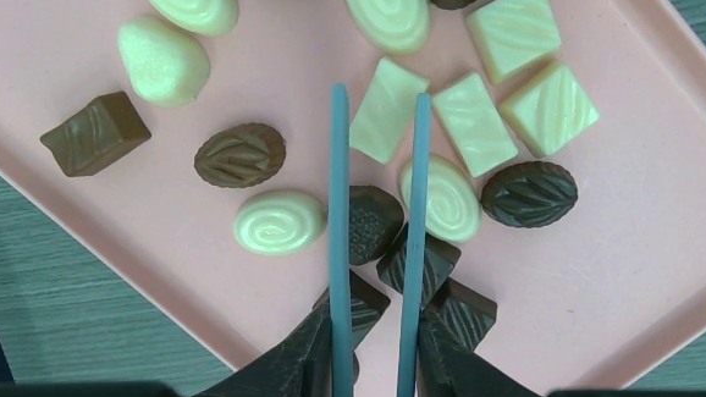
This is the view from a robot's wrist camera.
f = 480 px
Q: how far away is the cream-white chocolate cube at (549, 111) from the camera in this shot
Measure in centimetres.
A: 16.6 centimetres.
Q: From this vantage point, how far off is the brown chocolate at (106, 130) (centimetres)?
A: 18.1 centimetres.
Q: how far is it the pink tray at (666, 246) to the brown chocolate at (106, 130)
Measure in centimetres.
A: 22.5 centimetres.
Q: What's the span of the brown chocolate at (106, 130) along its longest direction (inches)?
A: 1.4 inches.
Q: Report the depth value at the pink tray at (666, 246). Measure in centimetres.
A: 19.2 centimetres.
